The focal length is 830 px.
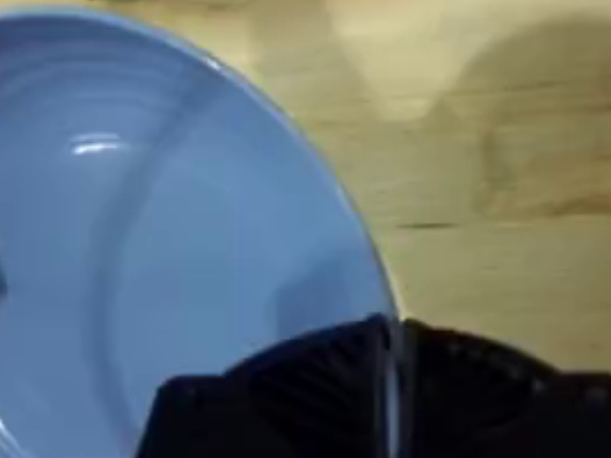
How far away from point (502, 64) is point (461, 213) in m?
0.075

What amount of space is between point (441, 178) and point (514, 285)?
0.067m

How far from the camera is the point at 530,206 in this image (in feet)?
1.289

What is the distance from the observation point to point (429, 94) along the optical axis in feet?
1.400

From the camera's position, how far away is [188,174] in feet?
0.724

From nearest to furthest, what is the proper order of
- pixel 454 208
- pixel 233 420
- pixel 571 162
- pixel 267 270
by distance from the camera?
pixel 233 420 < pixel 267 270 < pixel 571 162 < pixel 454 208

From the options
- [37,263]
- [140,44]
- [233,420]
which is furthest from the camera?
[37,263]

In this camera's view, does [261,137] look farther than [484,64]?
No

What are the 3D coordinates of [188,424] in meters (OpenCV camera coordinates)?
(-0.020, 0.034, 0.146)

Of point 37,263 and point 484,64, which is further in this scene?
point 484,64

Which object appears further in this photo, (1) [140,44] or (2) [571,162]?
(2) [571,162]

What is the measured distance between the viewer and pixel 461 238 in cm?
41.8

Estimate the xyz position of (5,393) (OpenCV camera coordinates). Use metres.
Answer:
(-0.092, 0.051, 0.266)

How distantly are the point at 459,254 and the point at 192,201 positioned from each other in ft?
0.735

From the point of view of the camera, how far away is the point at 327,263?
0.216 m

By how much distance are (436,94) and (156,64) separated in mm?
243

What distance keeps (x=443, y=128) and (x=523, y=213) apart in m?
0.062

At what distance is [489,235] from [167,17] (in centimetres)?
27.0

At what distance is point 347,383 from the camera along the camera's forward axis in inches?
6.41

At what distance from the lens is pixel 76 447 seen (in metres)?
0.262

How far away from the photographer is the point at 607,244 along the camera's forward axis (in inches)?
14.53

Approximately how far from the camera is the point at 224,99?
20.5cm

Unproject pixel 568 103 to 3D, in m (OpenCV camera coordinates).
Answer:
(0.122, -0.058, 0.379)
